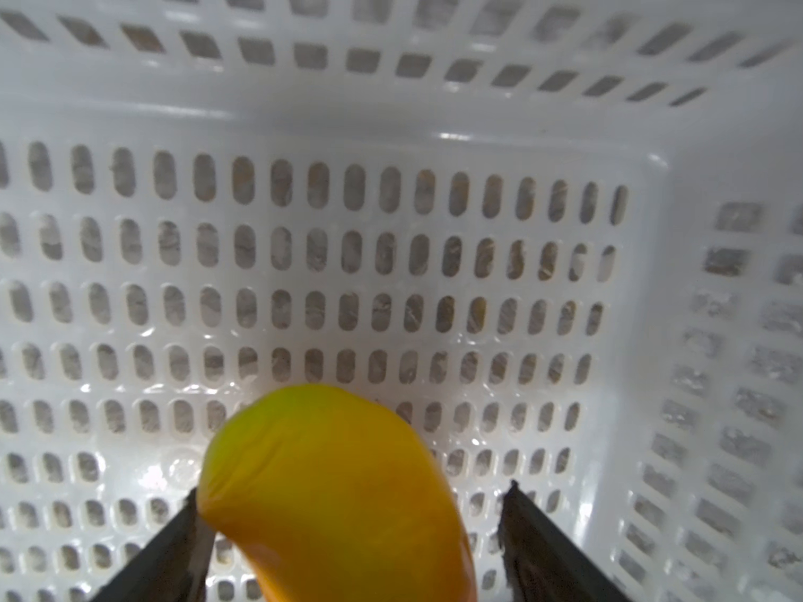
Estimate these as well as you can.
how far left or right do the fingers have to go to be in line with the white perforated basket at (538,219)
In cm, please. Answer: Roughly 5.2 centimetres to the right for the white perforated basket.
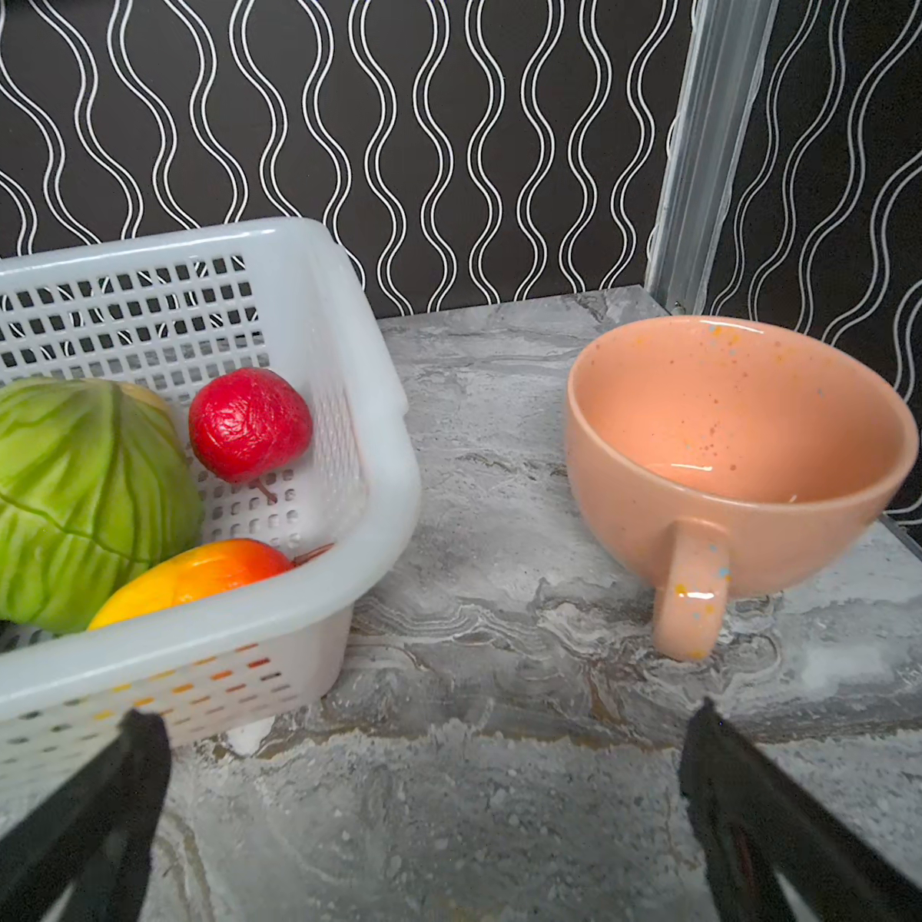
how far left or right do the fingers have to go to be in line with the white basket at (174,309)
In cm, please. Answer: Roughly 14.8 centimetres to the left for the white basket.
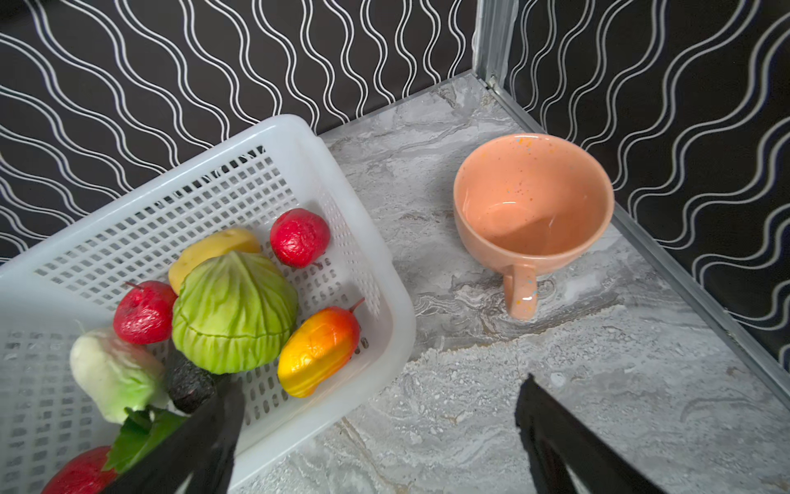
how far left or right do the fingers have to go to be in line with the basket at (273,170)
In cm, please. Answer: Roughly 11.9 centimetres to the left for the basket.
